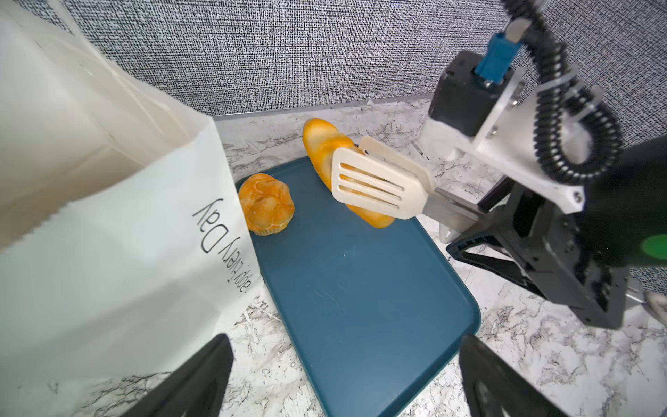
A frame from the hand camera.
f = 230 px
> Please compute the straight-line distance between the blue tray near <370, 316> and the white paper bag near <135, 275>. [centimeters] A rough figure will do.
29cm
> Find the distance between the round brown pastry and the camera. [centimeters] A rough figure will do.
33cm
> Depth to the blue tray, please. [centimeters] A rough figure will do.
33cm
